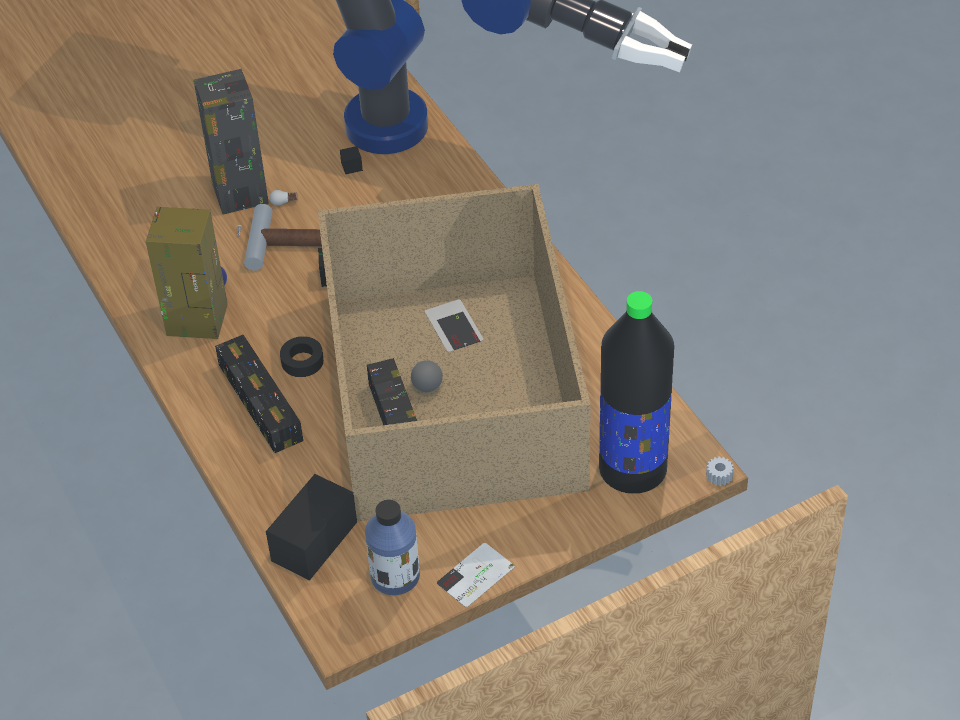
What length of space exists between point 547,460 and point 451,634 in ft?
2.607

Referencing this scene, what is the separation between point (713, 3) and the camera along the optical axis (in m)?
4.256

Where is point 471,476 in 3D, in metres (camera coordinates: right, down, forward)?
(-0.011, 0.146, 2.470)

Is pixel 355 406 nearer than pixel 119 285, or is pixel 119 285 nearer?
pixel 355 406

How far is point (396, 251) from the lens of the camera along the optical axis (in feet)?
8.891

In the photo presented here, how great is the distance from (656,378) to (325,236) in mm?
519

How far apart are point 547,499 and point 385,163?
0.684m

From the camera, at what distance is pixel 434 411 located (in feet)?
8.596

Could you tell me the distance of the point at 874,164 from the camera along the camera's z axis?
12.787 feet

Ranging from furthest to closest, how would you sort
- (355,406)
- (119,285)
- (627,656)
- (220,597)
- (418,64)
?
1. (418,64)
2. (220,597)
3. (119,285)
4. (355,406)
5. (627,656)

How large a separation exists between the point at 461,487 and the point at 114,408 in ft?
4.029

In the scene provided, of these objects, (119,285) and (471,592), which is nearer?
(471,592)

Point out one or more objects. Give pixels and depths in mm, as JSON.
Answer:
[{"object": "box", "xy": [311, 526], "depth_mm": 2422}, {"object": "bottle", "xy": [392, 549], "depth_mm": 2358}]

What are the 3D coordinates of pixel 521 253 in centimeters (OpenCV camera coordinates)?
(5.8, -14.8, 274.7)

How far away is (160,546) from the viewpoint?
10.901 ft

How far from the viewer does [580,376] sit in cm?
243.0

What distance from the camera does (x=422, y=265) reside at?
2.737 meters

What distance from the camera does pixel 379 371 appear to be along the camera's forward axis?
2614 millimetres
